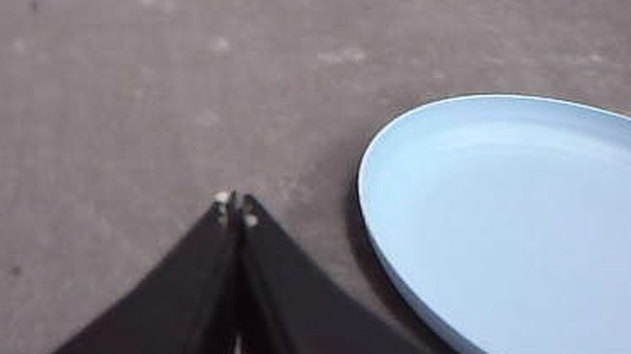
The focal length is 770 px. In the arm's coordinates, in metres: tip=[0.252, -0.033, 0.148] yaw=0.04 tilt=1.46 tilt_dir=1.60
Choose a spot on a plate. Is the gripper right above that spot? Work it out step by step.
Plate: pixel (570, 258)
Where the gripper would land: below the image
Error right in the image ≈ 0.157 m
Error up in the image ≈ 0.155 m
Image right, in the arm's axes = (cos(yaw), sin(yaw)) = (cos(0.04), sin(0.04)) = (0.999, 0.040)
Image up, in the arm's axes = (-sin(yaw), cos(yaw)) = (-0.040, 0.999)
Move = error right × image right + error up × image up = 0.157 × (0.999, 0.040) + 0.155 × (-0.040, 0.999) = (0.151, 0.161) m
New position = tip + move = (0.252, -0.033) + (0.151, 0.161) = (0.403, 0.128) m
Length of the move = √(0.151² + 0.161²) = 0.221 m
Lined up (within 0.02 m)? 0.221 ≥ 0.02, so no
